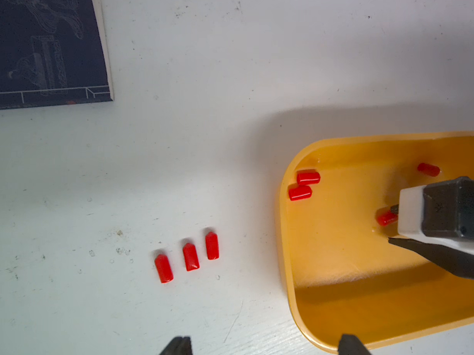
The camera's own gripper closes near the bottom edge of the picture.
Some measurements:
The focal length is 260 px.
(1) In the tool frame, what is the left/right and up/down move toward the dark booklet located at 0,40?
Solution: Move 21.8cm left and 10.2cm up.
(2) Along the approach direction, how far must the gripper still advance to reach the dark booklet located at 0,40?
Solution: Approximately 18.3cm.
